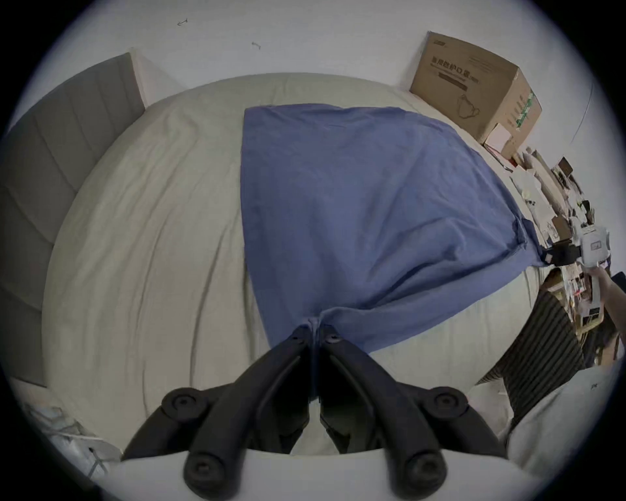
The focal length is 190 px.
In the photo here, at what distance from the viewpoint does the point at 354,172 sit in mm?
220

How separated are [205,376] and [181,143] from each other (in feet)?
1.186

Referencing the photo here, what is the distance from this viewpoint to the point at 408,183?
223mm

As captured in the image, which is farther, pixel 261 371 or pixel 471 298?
pixel 471 298

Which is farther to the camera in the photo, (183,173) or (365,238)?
(183,173)

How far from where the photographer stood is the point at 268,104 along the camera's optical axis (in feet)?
1.112

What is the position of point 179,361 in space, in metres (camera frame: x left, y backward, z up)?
(0.109, -0.106, -0.089)

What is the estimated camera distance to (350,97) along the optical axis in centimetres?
42.7

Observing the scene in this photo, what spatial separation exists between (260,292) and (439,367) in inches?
7.11

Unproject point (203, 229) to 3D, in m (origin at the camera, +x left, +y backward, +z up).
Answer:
(0.110, -0.165, 0.022)

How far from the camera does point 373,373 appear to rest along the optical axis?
0.199 ft

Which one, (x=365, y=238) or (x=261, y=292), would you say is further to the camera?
(x=365, y=238)

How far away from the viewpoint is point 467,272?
0.162 m

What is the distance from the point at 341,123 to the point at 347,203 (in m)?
0.197

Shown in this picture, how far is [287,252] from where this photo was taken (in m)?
0.159

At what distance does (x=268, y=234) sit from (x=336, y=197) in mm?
83

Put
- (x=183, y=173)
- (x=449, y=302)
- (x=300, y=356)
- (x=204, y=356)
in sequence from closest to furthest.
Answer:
(x=300, y=356)
(x=204, y=356)
(x=449, y=302)
(x=183, y=173)

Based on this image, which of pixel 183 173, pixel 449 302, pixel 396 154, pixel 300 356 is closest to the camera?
pixel 300 356

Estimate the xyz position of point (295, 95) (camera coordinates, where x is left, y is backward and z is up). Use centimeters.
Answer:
(4.9, -38.7, 42.5)

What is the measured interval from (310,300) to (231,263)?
0.075 metres

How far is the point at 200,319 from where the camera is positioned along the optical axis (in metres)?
0.126

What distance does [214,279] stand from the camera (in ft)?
0.470

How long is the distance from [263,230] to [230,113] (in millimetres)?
344
